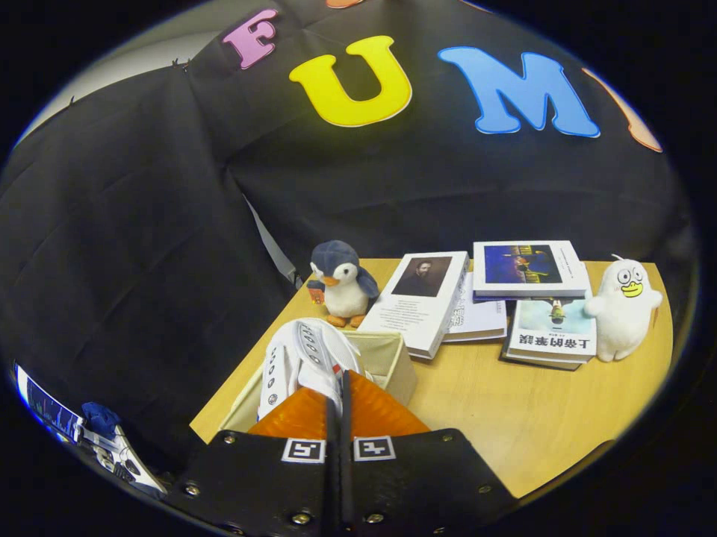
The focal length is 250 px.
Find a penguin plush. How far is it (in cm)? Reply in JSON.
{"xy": [349, 284], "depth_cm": 51.0}
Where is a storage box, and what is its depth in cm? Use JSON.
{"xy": [386, 360], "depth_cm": 35.1}
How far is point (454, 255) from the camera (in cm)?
50.6
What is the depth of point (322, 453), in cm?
6.0
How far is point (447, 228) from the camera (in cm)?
65.7
